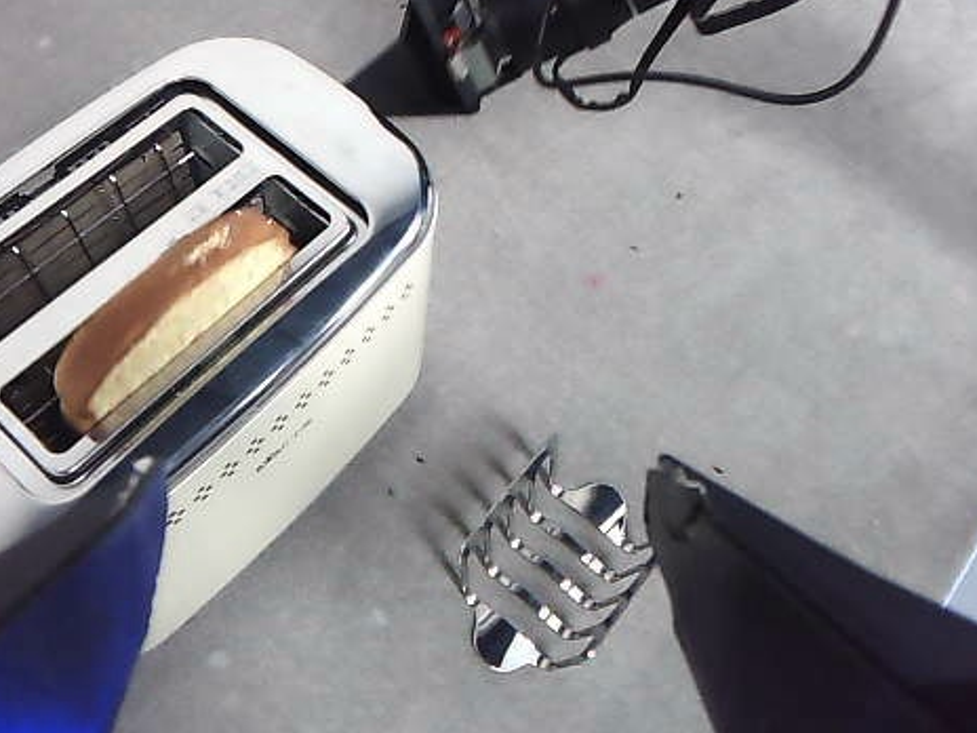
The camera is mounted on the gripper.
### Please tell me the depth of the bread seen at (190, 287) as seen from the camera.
12.8 inches

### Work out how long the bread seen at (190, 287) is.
3.7 inches

